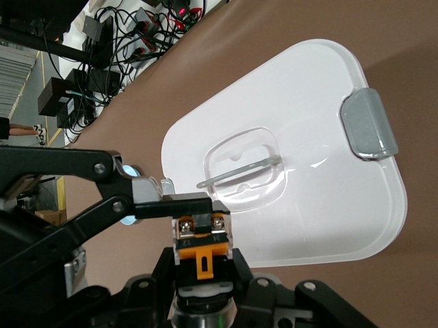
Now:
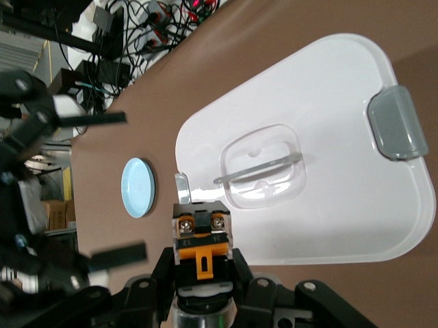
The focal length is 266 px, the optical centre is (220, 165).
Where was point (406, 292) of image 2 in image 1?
[389, 291]
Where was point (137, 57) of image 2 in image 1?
[127, 65]
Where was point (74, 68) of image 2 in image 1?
[64, 77]
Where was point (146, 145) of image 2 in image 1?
[136, 152]
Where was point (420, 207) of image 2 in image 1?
[392, 205]
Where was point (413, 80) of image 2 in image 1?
[389, 83]
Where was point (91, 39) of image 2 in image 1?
[81, 49]
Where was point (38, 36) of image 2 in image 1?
[28, 46]
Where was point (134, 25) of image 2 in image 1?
[122, 34]
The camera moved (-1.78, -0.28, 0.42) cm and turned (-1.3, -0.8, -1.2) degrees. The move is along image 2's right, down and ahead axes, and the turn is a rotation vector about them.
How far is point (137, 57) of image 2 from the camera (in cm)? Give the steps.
In image 1: (127, 65)
Lens distortion: small
Without the rotation = (127, 65) rotated by (1.3, 0.8, 1.2) degrees = (133, 57)
Parallax in x = 133 - 137 = -4 px, too small to triangulate
Depth ≈ 84.8 cm
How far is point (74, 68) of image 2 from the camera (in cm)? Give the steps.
In image 1: (64, 77)
Lens distortion: small
Without the rotation = (64, 77) rotated by (1.3, 0.8, 1.2) degrees = (70, 68)
Parallax in x = 70 - 74 = -4 px, too small to triangulate
Depth ≈ 115.7 cm
